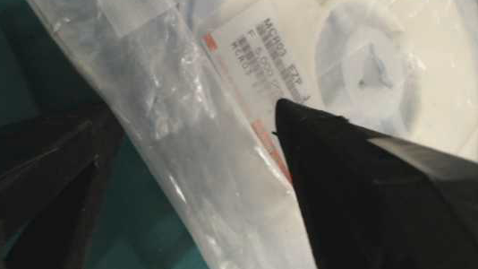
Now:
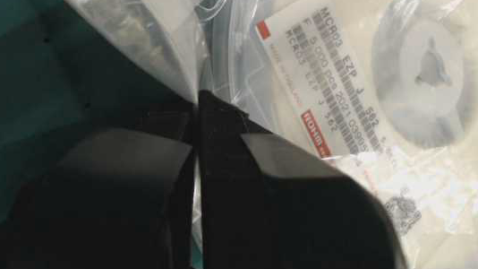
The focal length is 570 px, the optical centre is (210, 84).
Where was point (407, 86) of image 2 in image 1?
[351, 91]
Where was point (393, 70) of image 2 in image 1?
[337, 75]
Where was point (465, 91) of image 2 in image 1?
[404, 95]
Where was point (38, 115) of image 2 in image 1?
[6, 114]
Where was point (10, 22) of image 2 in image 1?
out of view
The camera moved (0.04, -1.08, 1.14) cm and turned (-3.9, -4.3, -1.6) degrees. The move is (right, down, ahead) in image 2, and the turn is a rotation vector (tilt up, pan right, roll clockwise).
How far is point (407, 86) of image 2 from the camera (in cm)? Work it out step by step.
Same point in image 1: (351, 91)
Lens distortion: small
Without the rotation = (351, 91) rotated by (3.9, 4.3, 1.6) degrees = (398, 57)
Disparity in y = 57 - 86 = -29 px
Pixels from centre = 57 - 84 = -27 px
Depth = (focal length · move down - pixels from centre · move ahead) / disparity = (570 · (-1.08) - (-27) · 1.14) / (-29) = (-615.6 - (-30.78)) / (-29) = -584.82 / (-29) = 20.2 cm
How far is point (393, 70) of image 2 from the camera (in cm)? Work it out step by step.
Same point in image 1: (337, 75)
Lens distortion: small
Without the rotation = (337, 75) rotated by (3.9, 4.3, 1.6) degrees = (384, 40)
Disparity in y = 40 - 70 = -30 px
Pixels from centre = 40 - 84 = -44 px
Depth = (focal length · move down - pixels from centre · move ahead) / disparity = (570 · (-1.08) - (-44) · 1.14) / (-30) = (-615.6 - (-50.16)) / (-30) = -565.44 / (-30) = 18.8 cm
